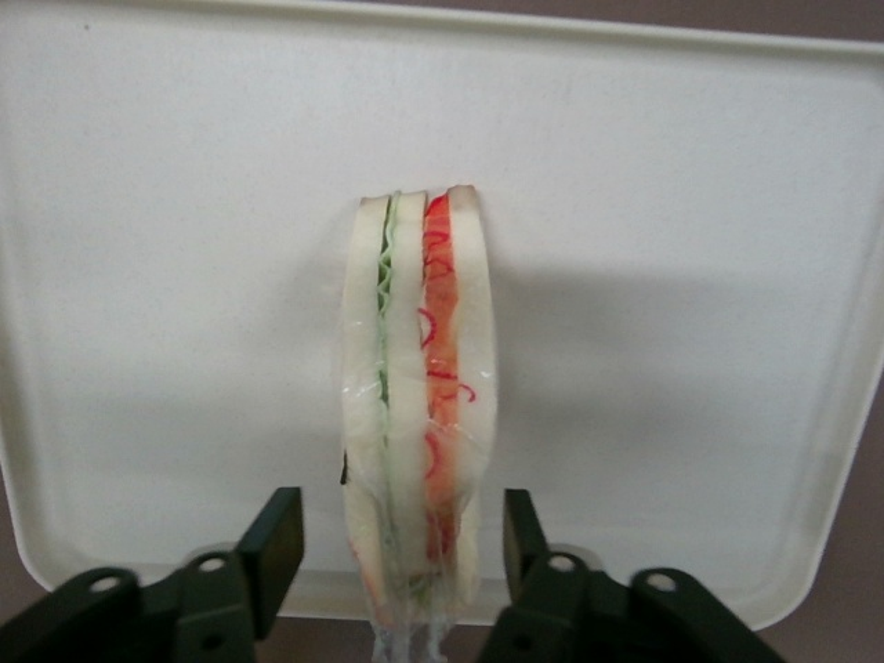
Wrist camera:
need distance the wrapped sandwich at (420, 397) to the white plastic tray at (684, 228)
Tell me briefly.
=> 5.3 inches
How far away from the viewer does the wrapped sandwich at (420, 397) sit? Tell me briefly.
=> Looks like 6.2 inches.
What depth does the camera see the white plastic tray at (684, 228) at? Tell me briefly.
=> Looks like 8.5 inches.
